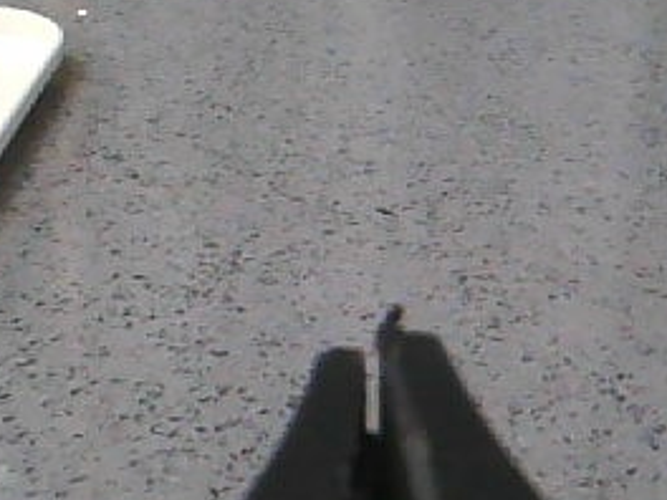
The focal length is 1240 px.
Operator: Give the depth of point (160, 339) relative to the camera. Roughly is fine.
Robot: 29cm.
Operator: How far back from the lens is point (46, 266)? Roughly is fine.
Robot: 32cm.
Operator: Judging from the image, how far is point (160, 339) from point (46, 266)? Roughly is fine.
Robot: 5cm.
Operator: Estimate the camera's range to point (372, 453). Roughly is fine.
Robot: 9cm.
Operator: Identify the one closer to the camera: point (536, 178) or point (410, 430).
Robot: Point (410, 430).
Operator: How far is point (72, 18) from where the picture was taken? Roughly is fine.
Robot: 47cm.
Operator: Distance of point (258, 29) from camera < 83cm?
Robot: Yes.
